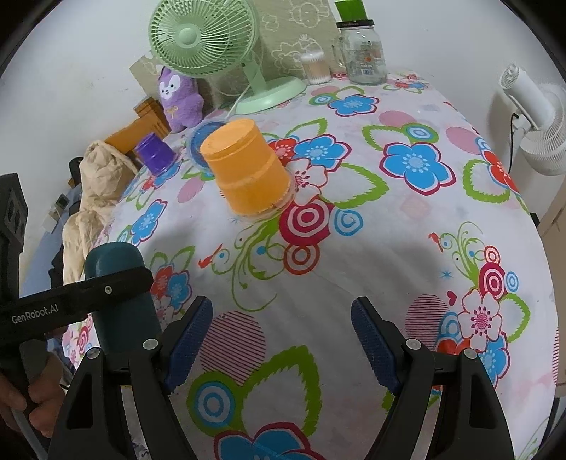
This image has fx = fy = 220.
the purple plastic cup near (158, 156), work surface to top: 0.078 m
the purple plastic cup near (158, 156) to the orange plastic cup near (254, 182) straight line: 0.305 m
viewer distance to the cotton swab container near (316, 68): 0.356 m
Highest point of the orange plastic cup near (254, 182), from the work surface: 0.080 m
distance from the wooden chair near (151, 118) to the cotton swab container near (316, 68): 0.514 m
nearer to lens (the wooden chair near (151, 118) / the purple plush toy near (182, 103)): The purple plush toy
